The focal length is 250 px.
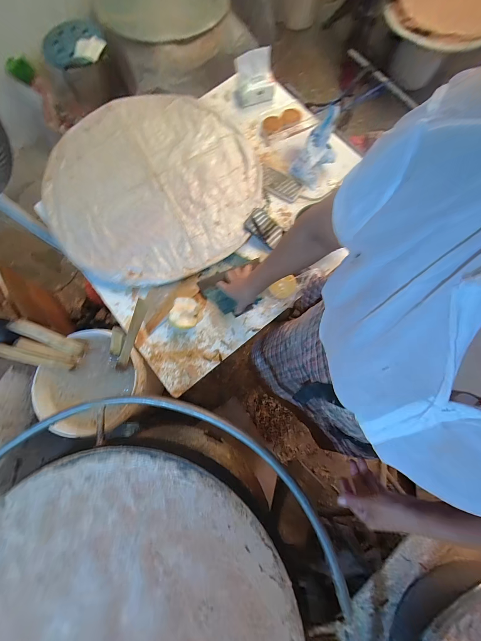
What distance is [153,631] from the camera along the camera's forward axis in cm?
41.3

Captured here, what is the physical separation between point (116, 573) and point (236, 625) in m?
0.22

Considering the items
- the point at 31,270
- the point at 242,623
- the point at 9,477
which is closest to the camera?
the point at 242,623

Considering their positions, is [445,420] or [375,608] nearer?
[445,420]

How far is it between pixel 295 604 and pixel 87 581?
14.07 inches

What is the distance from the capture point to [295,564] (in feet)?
3.70

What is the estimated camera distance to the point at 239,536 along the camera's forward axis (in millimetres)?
443

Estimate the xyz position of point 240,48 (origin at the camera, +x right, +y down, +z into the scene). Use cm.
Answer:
(-0.1, -159.9, 147.7)

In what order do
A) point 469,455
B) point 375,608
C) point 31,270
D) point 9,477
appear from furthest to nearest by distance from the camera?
point 31,270 → point 9,477 → point 375,608 → point 469,455

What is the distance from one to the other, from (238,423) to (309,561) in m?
0.68

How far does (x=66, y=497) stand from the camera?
1.506 feet

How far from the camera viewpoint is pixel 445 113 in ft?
0.55

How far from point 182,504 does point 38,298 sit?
129.6 centimetres

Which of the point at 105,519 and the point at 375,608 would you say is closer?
the point at 105,519

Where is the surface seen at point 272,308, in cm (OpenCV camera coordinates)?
(9.2, -3.5, 72.0)

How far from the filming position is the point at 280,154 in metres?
0.85

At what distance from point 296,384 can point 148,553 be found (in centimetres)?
42.6

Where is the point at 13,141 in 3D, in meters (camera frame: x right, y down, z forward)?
(-1.511, -1.188, 1.672)

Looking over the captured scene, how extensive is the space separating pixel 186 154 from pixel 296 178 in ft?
1.20

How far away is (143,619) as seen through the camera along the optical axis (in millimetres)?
416

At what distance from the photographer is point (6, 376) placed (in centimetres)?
73.8

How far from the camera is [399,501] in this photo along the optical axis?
1.333 ft
